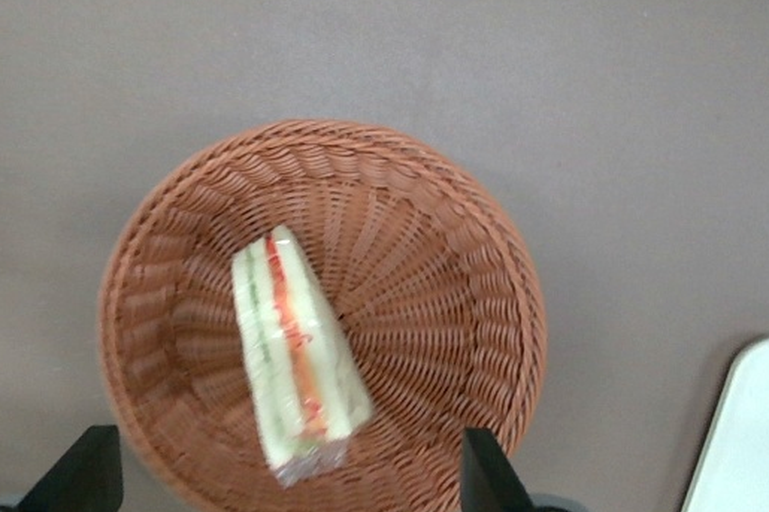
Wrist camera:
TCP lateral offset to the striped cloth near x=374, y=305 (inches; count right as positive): not visible
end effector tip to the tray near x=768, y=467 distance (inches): 17.5
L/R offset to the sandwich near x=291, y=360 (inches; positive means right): -0.5
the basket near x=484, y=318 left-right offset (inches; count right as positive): 4.5
